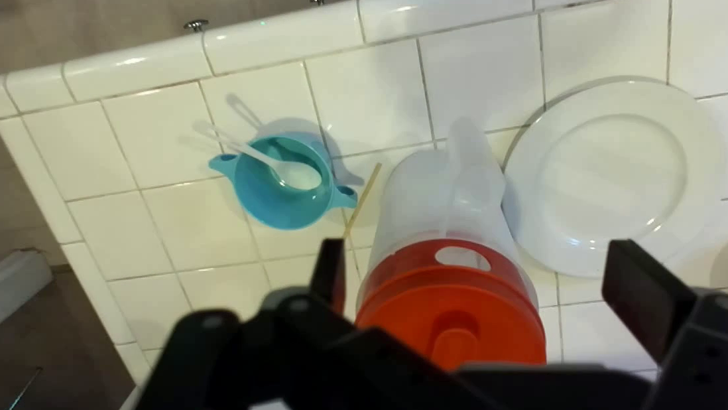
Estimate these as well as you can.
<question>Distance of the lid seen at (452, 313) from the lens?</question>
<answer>27.3 cm.</answer>
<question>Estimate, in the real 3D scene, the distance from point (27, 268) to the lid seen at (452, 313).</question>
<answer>203.7 cm.</answer>
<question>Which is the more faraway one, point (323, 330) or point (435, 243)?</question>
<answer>Point (435, 243).</answer>
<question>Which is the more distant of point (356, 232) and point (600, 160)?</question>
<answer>Point (356, 232).</answer>
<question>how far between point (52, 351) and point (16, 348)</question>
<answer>16.1 cm.</answer>
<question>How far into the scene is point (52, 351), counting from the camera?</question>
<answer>211.8 cm.</answer>
